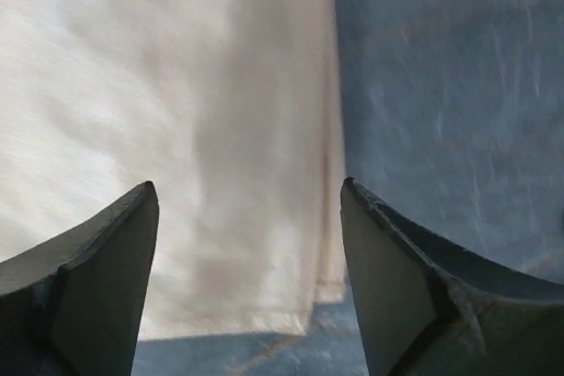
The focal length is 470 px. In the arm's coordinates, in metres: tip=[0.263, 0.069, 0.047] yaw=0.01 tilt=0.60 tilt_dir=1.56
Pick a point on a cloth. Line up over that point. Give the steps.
Cloth: at (64, 28)
Where the gripper would land: (247, 155)
Error right in the image ≈ -0.065 m
Error up in the image ≈ 0.049 m
Image right, in the arm's axes = (cos(yaw), sin(yaw)) = (cos(0.01), sin(0.01)) = (1.000, 0.010)
Image up, in the arm's axes = (-sin(yaw), cos(yaw)) = (-0.010, 1.000)
Move = error right × image right + error up × image up = -0.065 × (1.000, 0.010) + 0.049 × (-0.010, 1.000) = (-0.065, 0.048) m
Goal = tip + move = (0.263, 0.069) + (-0.065, 0.048) = (0.198, 0.117) m
Length of the move = √((-0.065)² + 0.048²) = 0.081 m
Lined up before moving (within 0.02 m)? 0.081 ≥ 0.02, so no
